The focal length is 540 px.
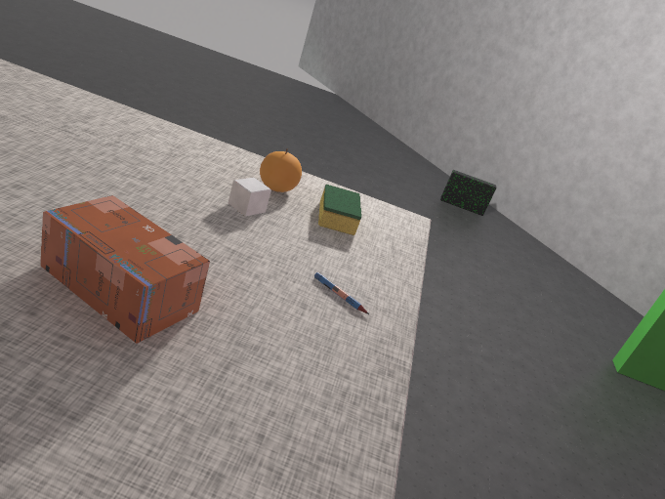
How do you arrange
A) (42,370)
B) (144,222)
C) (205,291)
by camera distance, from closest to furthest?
(42,370), (144,222), (205,291)

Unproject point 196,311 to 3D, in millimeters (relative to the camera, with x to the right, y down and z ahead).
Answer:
(-154, 71, 608)

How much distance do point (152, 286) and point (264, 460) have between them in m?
0.191

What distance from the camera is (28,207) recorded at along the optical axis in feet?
2.239

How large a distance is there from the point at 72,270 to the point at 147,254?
0.281 feet

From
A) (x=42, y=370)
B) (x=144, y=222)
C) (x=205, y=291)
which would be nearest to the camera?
(x=42, y=370)

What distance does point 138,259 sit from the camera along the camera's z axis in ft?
1.772

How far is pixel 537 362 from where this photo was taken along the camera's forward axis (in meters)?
2.223

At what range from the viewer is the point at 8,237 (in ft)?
2.030

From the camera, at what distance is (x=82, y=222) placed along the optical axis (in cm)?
56.5

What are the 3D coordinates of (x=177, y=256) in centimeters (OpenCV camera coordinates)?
(-16.5, 0.7, 56.5)

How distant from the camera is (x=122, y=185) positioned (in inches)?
31.74

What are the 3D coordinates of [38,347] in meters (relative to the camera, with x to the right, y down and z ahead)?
(-0.276, 0.091, 0.497)

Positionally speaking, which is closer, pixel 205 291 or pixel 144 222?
pixel 144 222

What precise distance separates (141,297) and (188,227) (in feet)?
0.855

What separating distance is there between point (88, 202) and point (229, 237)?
21.6 centimetres

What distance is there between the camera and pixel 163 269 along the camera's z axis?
53.9 centimetres

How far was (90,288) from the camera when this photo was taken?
21.81 inches

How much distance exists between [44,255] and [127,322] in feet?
0.450

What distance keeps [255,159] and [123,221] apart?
1.599ft

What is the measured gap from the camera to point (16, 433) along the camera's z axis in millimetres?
419
